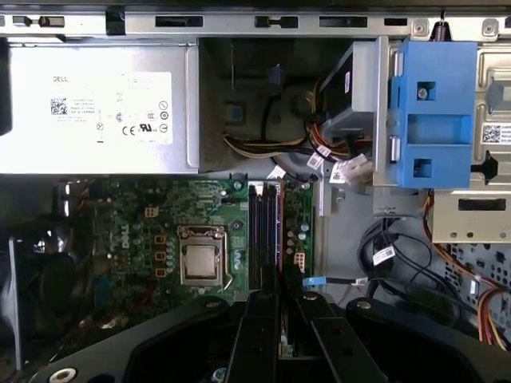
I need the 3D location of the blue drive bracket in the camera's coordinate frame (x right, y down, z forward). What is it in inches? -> (4.0, -2.3, 7.0)
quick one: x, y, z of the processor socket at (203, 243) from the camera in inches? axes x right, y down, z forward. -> (-2.2, 2.1, 13.4)
